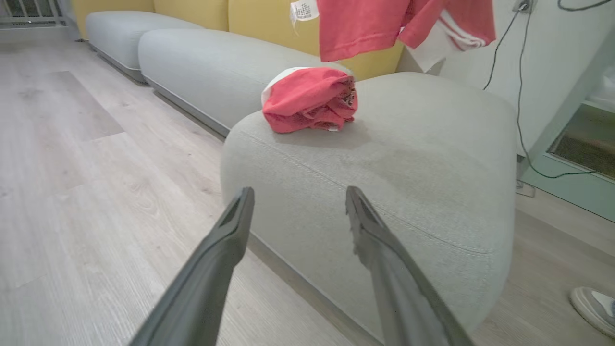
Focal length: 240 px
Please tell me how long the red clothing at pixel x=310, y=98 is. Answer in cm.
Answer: 17.8 centimetres
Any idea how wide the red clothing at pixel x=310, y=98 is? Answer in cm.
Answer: 10.9 centimetres
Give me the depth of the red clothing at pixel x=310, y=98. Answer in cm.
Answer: 38.8 centimetres
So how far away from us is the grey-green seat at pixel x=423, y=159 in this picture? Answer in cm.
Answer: 40.7 centimetres
